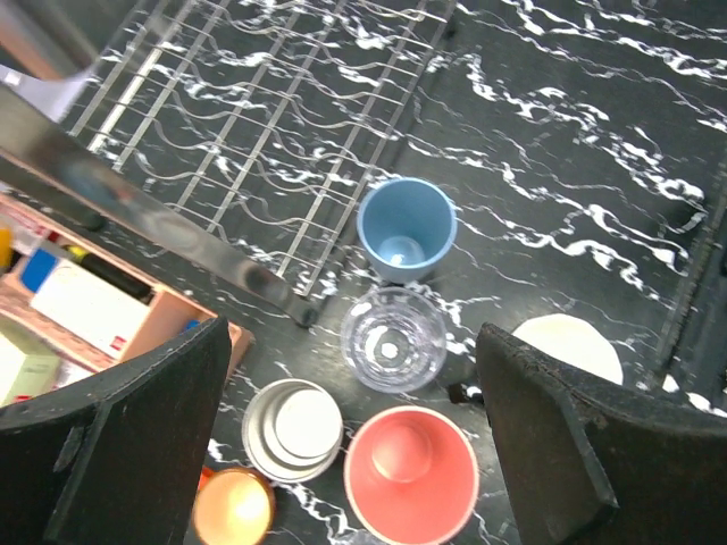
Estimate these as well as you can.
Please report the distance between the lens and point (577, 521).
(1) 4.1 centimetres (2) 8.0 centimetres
2

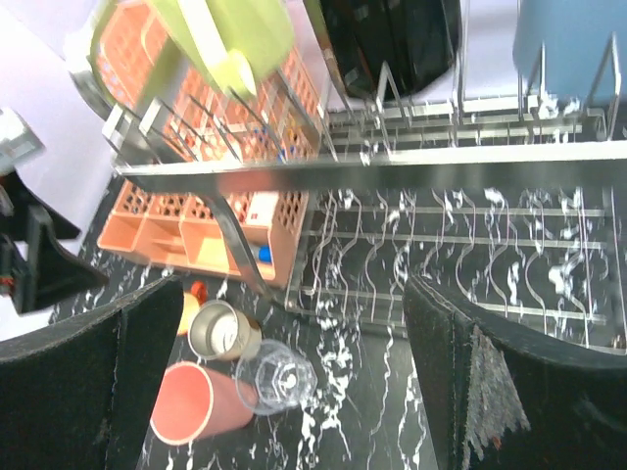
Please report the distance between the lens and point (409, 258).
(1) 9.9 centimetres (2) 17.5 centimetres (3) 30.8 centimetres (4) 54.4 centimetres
4

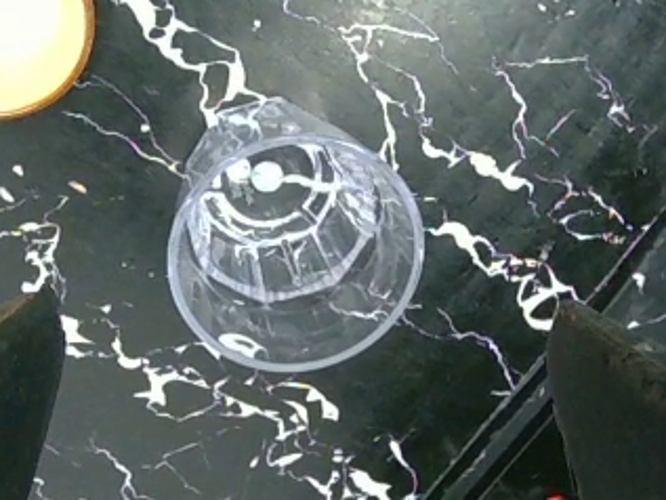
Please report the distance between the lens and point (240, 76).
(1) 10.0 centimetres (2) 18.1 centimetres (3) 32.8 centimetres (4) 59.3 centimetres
3

